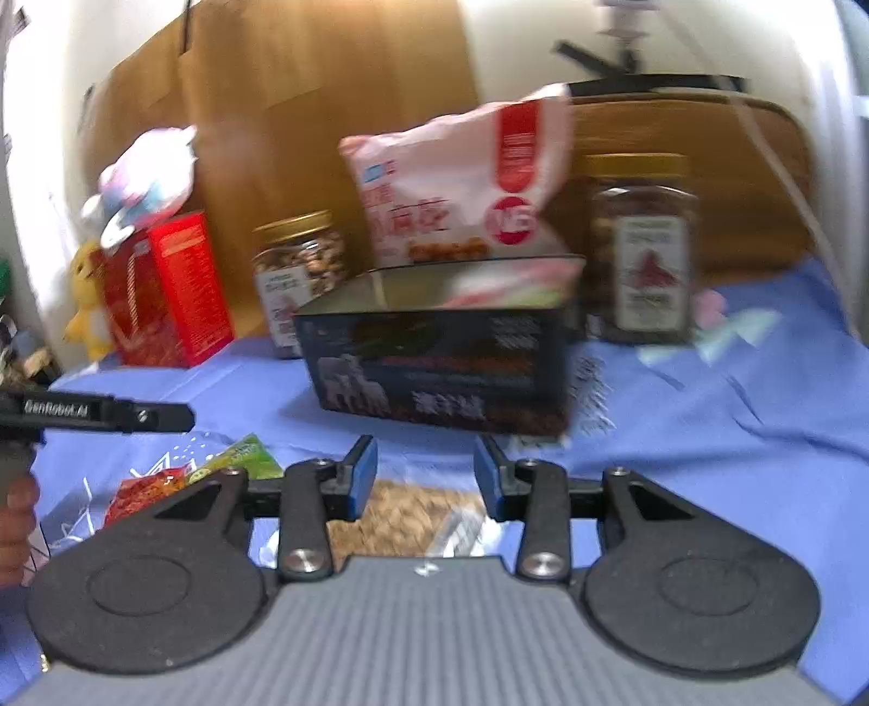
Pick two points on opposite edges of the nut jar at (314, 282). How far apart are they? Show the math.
True size ≈ 10.1 cm
Endpoints: (259, 296), (345, 275)
Apparent size = √((345 − 259)² + (296 − 275)²) = 89 px
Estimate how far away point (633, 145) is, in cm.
32.4
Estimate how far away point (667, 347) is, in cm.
29.1
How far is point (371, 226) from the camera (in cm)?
40.7
